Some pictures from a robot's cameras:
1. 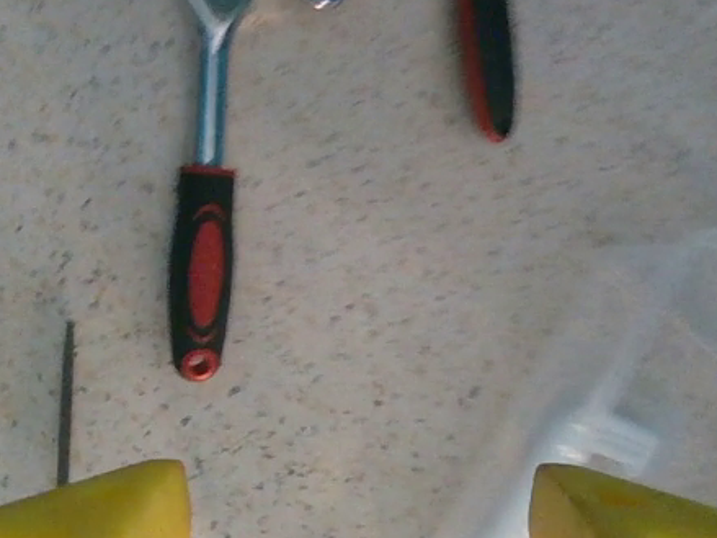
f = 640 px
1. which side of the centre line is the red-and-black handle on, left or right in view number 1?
left
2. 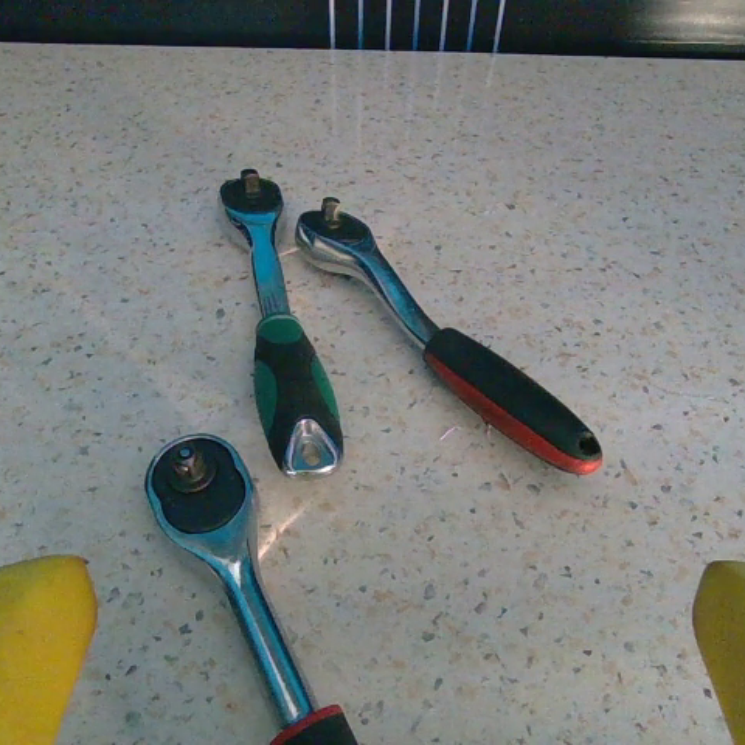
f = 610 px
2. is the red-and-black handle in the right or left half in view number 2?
right
